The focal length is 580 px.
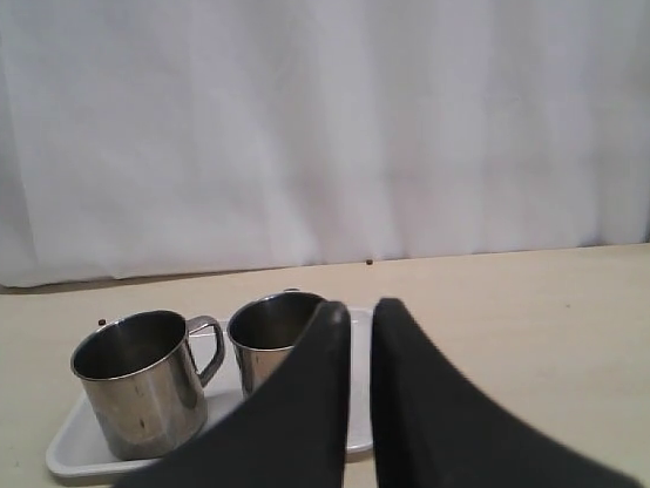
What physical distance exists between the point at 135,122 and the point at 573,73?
511 mm

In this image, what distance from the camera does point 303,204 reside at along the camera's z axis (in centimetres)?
71.9

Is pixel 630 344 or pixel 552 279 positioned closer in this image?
pixel 630 344

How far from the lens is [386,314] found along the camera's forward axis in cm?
10.8

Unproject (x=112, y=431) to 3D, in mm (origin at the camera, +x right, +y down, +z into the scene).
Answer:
(-159, 139, 450)

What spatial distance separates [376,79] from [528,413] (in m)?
0.39

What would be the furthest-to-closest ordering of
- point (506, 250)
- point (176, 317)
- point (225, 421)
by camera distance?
point (506, 250), point (176, 317), point (225, 421)

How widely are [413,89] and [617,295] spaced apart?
1.040ft

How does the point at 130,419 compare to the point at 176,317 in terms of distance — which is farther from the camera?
the point at 176,317

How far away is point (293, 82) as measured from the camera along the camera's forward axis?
65.5 cm

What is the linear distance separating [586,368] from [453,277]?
0.20 m

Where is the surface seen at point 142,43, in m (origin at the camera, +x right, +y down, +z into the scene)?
(-0.200, -0.220, 0.633)

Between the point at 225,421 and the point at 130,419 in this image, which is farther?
the point at 130,419

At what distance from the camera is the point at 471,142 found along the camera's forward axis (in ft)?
2.27

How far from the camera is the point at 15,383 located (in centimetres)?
57.0

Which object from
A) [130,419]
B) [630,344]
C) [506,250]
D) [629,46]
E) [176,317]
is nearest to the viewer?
[130,419]

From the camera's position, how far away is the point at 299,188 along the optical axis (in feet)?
2.33

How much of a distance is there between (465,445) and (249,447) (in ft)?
0.08

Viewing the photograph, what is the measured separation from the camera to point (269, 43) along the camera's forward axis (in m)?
0.64

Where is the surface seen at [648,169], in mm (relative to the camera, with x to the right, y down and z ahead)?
(403, -93, 713)

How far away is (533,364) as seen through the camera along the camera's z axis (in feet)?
1.71

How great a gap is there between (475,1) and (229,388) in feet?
1.56

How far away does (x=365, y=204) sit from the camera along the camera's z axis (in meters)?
0.72
